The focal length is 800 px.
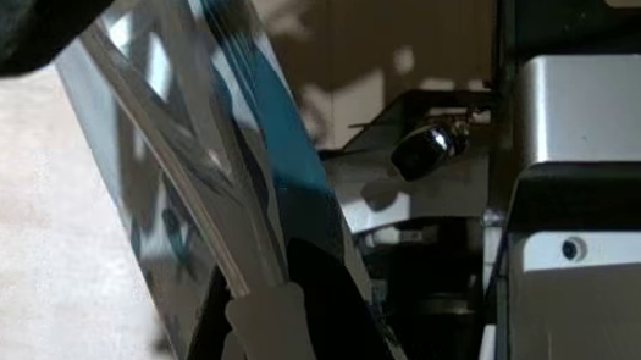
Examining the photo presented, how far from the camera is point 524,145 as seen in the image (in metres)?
0.397

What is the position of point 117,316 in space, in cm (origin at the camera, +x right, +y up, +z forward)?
(-6.9, -4.7, 26.4)

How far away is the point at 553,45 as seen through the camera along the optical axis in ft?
1.336

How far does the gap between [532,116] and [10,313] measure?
257 millimetres

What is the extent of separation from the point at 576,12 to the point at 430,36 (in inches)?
27.25

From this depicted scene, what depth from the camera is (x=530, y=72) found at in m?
0.401

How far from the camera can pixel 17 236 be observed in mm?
263

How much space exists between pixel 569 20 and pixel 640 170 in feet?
0.260

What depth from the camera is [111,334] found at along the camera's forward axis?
262 mm

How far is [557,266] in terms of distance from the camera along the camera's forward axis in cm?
38.4

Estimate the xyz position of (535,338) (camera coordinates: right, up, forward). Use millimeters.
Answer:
(96, -72, 367)

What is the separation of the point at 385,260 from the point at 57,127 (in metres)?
0.601

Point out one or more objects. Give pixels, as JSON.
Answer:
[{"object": "bag", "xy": [220, 81]}]

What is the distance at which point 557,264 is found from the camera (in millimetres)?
384

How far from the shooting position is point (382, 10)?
1097mm
